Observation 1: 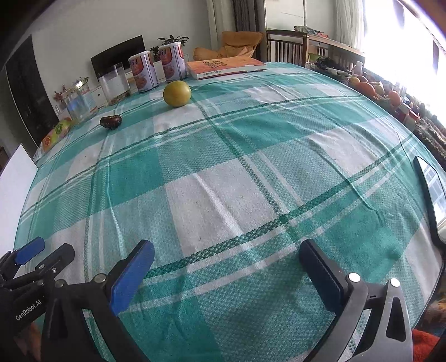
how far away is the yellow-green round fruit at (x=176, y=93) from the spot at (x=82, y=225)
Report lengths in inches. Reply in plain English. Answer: A straight line from the spot at (x=82, y=225) to the yellow-green round fruit at (x=176, y=93) would be 9.4 in long.
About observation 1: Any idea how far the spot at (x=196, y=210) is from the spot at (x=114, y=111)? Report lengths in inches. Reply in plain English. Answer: The spot at (x=196, y=210) and the spot at (x=114, y=111) sit about 14.8 in from each other.
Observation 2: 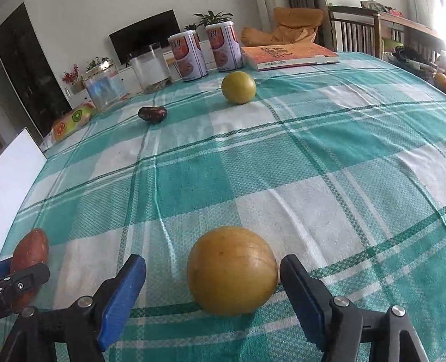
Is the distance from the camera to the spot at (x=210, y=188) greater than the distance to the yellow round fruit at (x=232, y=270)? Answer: Yep
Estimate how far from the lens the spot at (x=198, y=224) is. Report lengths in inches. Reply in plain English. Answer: The photo places the spot at (x=198, y=224) at a depth of 6.3 in.
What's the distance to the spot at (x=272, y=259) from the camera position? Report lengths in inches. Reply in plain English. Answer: In this image, the depth of the spot at (x=272, y=259) is roughly 4.1 in.
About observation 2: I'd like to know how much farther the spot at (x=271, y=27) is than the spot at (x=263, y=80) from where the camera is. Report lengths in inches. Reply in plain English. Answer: The distance from the camera to the spot at (x=271, y=27) exceeds that to the spot at (x=263, y=80) by 67.7 in.
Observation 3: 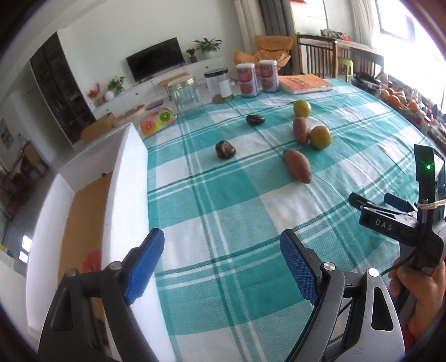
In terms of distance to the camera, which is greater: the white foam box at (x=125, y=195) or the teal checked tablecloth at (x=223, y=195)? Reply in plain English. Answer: Of the white foam box at (x=125, y=195) and the teal checked tablecloth at (x=223, y=195), the one with the larger depth is the teal checked tablecloth.
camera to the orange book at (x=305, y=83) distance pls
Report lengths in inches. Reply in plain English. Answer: The depth of the orange book at (x=305, y=83) is 20.1 in.
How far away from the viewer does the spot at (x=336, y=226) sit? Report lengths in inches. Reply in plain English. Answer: The depth of the spot at (x=336, y=226) is 8.1 in.
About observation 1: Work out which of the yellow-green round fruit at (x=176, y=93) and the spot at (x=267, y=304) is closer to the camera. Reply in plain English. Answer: Between the yellow-green round fruit at (x=176, y=93) and the spot at (x=267, y=304), the one that comes first in depth is the spot at (x=267, y=304).
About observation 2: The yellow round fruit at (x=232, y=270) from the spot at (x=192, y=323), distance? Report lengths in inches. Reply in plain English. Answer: Taking depth into account, the yellow round fruit at (x=232, y=270) and the spot at (x=192, y=323) are 2.0 in apart.
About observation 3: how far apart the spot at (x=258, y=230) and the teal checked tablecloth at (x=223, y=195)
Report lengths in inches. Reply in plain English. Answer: Between the spot at (x=258, y=230) and the teal checked tablecloth at (x=223, y=195), the distance is 3.5 in.
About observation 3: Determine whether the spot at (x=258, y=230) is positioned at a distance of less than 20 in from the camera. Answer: Yep
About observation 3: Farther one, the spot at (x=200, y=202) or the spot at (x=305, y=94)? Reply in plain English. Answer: Of the spot at (x=200, y=202) and the spot at (x=305, y=94), the more remote from the camera is the spot at (x=305, y=94).
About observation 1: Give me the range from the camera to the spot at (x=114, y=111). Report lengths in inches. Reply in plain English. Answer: The spot at (x=114, y=111) has a depth from the camera of 12.8 in.
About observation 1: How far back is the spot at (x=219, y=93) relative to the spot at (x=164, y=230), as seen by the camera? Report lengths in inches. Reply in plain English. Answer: From the camera, the spot at (x=219, y=93) is more distant than the spot at (x=164, y=230) by 6.3 in.
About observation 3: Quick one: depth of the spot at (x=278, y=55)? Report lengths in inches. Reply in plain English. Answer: In camera coordinates, the spot at (x=278, y=55) has a depth of 57.6 in.
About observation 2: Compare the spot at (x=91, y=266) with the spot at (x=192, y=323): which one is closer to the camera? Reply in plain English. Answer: Out of the spot at (x=91, y=266) and the spot at (x=192, y=323), closest to the camera is the spot at (x=192, y=323).
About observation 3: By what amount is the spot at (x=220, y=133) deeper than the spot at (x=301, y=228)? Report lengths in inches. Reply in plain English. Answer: With the spot at (x=301, y=228) set to zero depth, the spot at (x=220, y=133) sits at 8.0 in.
